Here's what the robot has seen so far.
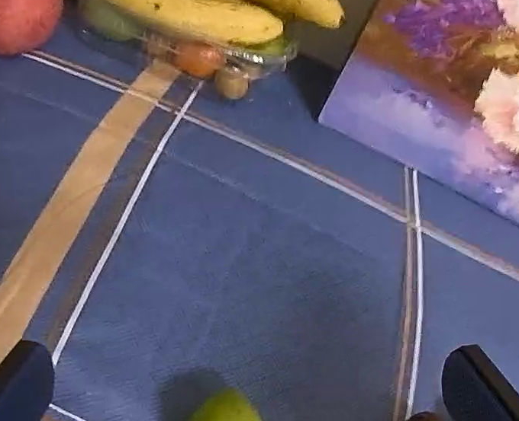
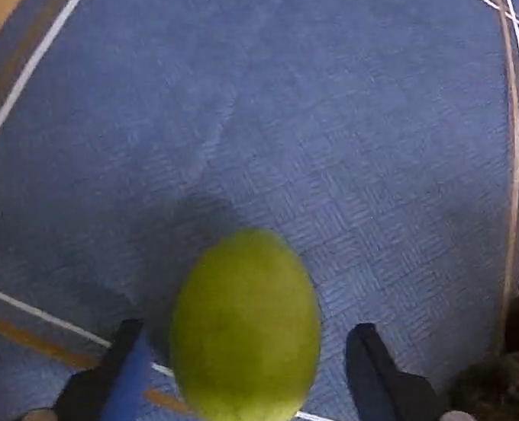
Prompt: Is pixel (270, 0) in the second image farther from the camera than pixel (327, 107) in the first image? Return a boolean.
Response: False

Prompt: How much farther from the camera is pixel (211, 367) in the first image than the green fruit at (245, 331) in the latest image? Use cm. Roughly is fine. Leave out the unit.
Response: 13

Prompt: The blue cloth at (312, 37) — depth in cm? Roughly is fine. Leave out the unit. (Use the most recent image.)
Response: 17

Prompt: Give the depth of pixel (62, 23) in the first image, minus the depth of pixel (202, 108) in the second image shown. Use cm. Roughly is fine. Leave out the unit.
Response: 21

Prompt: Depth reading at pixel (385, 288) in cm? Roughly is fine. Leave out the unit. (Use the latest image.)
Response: 15

